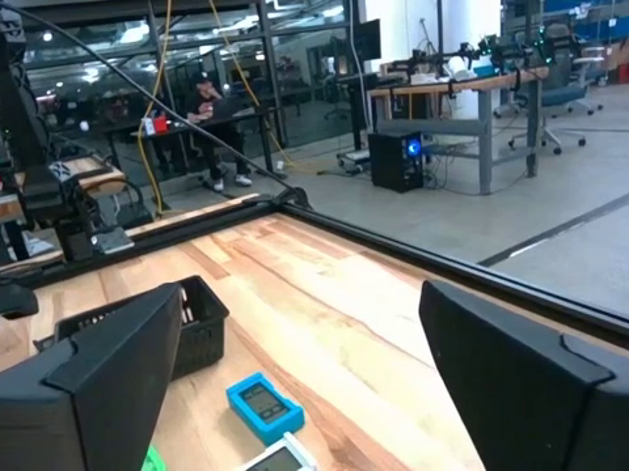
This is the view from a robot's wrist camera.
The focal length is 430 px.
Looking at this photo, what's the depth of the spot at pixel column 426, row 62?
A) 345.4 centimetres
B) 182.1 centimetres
A)
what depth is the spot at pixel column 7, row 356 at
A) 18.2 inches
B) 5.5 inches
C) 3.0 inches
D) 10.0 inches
A)
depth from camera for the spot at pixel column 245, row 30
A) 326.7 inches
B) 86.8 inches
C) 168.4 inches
C)
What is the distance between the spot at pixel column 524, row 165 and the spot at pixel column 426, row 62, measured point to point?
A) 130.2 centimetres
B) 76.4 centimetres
A)
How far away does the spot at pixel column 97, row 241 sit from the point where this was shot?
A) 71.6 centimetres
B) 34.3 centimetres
A)
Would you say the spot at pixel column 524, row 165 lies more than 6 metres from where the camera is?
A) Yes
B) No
B)
